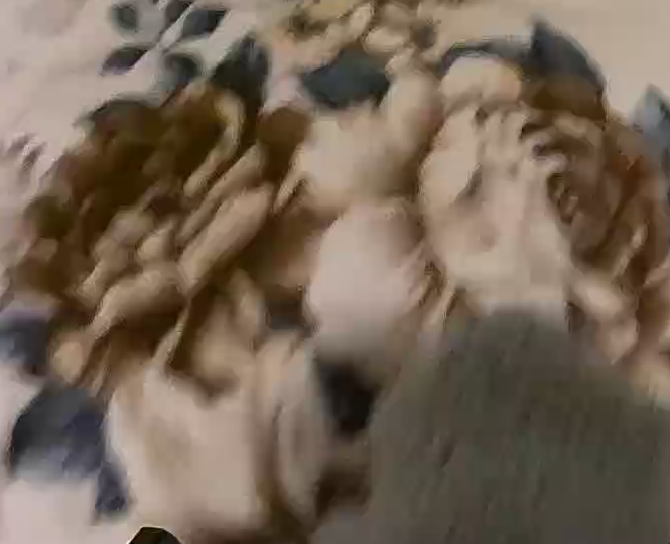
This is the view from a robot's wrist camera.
<question>What distance is the point at (191,305) from the camera at? Round it.</question>
<answer>25cm</answer>
<question>What's the as-the-crow-flies distance from the point at (190,221) to the point at (380,304)? Round it.</question>
<answer>9cm</answer>
<question>Can you tell how far the point at (190,221) is from the camera? Round it.</question>
<answer>27cm</answer>
<question>I need the actual distance from the point at (131,318) to the point at (517,225), not the on-screen one. Round it.</question>
<answer>17cm</answer>
<question>I'd like to know which is nearer the camera: the point at (517,225) or the point at (0,528).</question>
<answer>the point at (0,528)</answer>
<question>I'm wondering how far the point at (0,528) is from the point at (191,305). Round it.</question>
<answer>12cm</answer>
